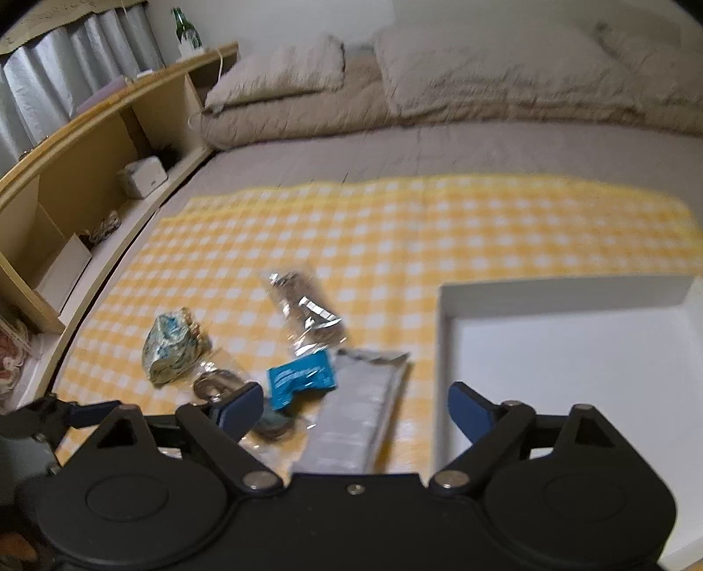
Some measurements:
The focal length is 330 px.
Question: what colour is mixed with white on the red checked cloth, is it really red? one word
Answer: Yellow

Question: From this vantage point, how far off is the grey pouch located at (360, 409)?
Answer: 0.259 metres.

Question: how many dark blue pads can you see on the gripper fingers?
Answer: There are two dark blue pads.

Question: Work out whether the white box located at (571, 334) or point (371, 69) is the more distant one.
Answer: Point (371, 69).

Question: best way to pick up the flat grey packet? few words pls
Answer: Pinch one edge gently, then lift.

